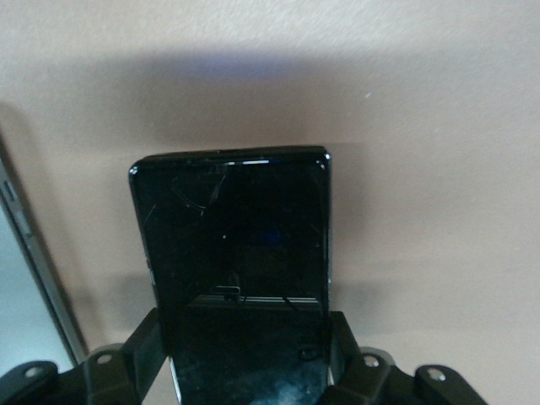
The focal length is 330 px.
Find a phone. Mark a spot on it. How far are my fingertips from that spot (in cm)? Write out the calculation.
Where the fingertips would meet: pixel (250, 322), depth ≈ 16.4 cm
Phone: pixel (234, 221), depth ≈ 11.7 cm
Ahead = object depth − fingertip depth = 11.7 − 16.4 = -4.7 cm
Right of the fingertips ≈ -0.2 cm
Down from the fingertips ≈ -5.3 cm
Straight-line distance = √(ahead² + right² + down²) = √((-4.7)² + (-0.2)² + (-5.3)²) = 7.1 cm
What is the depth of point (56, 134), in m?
0.12
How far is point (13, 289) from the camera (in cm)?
14.1
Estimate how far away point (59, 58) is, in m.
0.11
